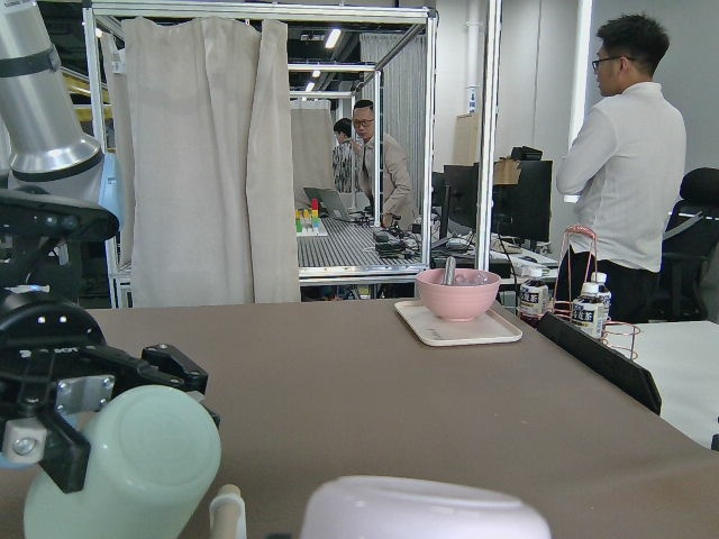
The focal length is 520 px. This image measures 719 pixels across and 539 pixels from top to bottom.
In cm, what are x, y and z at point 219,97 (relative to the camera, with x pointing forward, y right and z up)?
(183.5, -49.9, 60.4)

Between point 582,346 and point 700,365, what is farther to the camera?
point 700,365

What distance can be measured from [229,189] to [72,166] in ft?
3.965

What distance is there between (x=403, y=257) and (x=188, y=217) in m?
0.891

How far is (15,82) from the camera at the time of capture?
2.072 feet

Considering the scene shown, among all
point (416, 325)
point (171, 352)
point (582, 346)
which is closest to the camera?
point (171, 352)

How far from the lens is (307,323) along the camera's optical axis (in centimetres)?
121.1

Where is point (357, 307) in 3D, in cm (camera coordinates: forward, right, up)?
(134.7, -0.8, -10.2)

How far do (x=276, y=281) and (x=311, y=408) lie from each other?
1.204 meters

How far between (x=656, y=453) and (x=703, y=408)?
0.435 meters

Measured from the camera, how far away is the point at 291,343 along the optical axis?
1.083 metres

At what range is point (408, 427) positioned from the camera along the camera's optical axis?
738 millimetres

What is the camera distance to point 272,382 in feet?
2.930

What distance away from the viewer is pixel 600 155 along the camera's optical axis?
180.3 cm

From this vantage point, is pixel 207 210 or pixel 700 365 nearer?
pixel 700 365

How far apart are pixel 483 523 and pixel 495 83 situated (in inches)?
55.73

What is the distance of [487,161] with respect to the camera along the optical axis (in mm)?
1392

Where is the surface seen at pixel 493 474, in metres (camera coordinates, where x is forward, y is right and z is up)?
(0.625, 0.160, -0.249)

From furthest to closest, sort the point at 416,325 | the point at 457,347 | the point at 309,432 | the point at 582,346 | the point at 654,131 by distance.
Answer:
the point at 654,131, the point at 416,325, the point at 457,347, the point at 582,346, the point at 309,432

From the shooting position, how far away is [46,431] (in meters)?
0.306

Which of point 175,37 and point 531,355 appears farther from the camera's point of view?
point 175,37

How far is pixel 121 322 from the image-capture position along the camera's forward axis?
1.231 metres

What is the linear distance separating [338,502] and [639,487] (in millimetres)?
624
